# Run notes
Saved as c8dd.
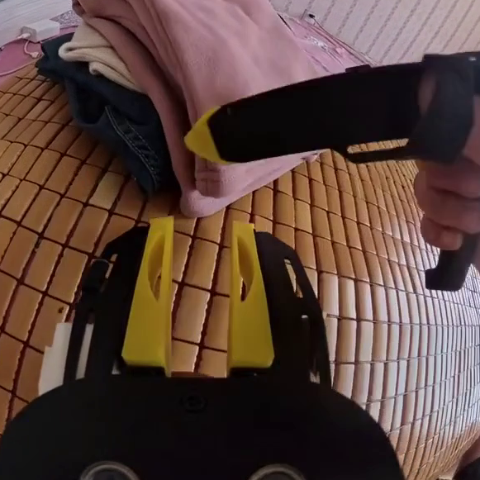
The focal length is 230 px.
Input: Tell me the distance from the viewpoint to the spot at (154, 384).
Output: roughly 2.0 inches
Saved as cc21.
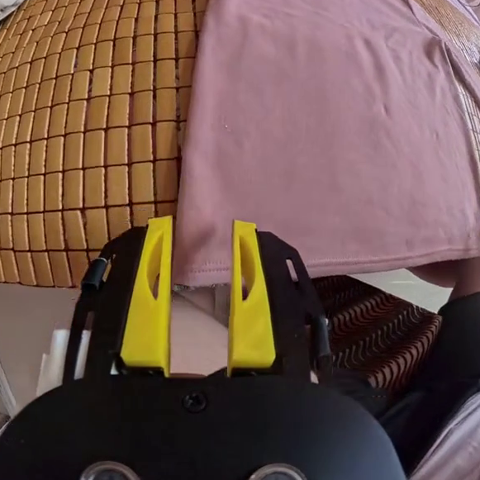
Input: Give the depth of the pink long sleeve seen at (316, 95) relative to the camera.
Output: roughly 8.6 inches
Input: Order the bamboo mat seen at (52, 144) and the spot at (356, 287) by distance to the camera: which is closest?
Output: the bamboo mat seen at (52, 144)
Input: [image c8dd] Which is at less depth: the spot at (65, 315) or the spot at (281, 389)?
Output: the spot at (281, 389)
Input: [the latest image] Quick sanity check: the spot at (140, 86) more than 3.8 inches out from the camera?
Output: yep
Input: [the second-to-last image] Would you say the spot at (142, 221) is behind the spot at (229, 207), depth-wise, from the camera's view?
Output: nope
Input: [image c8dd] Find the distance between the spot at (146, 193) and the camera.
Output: roughly 7.4 inches
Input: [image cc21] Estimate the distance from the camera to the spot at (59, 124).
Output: roughly 6.7 inches
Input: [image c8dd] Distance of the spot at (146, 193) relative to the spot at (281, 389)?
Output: roughly 7.2 inches
